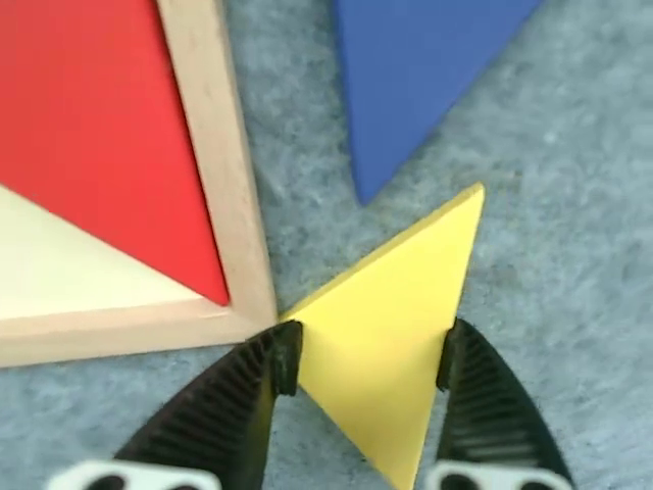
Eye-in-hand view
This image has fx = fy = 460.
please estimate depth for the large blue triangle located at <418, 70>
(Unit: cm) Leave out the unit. 7.0
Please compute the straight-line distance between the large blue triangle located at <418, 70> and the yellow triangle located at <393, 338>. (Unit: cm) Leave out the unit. 6.0
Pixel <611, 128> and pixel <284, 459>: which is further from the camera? pixel <284, 459>
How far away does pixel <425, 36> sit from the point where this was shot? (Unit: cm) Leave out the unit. 6.7
